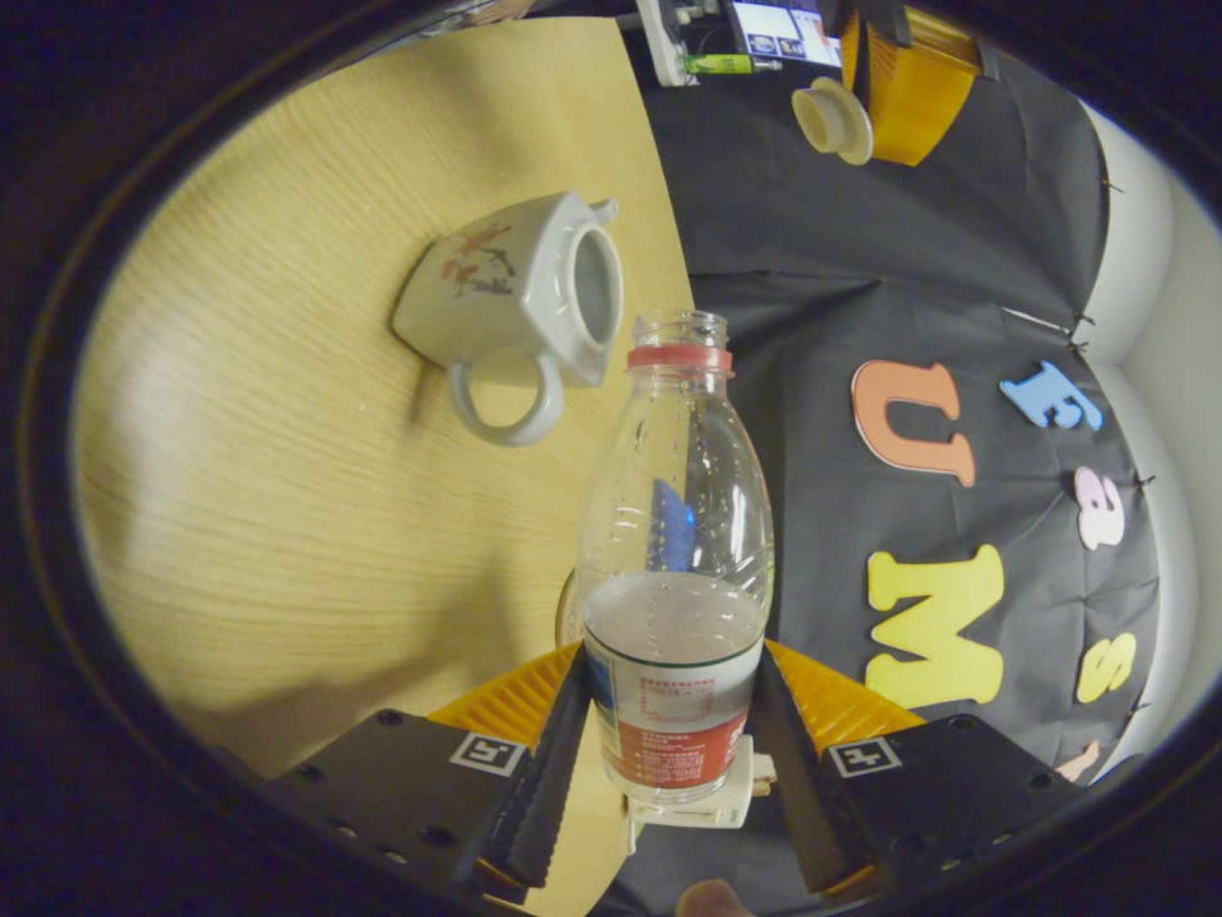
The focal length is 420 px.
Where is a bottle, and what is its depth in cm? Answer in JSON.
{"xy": [672, 571], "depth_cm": 10.9}
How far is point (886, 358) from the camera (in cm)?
72.1
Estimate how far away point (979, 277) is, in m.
0.682
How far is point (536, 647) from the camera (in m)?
0.235
